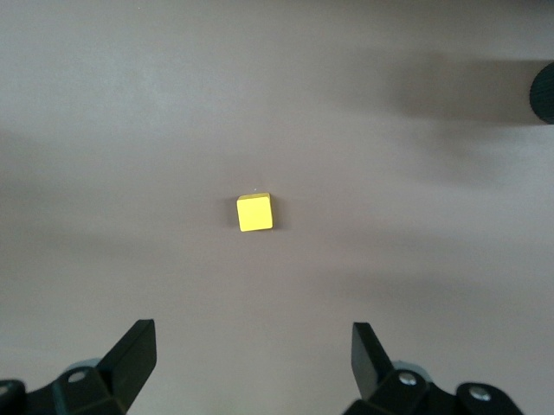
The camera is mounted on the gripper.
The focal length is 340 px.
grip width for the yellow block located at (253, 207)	0.05 m.
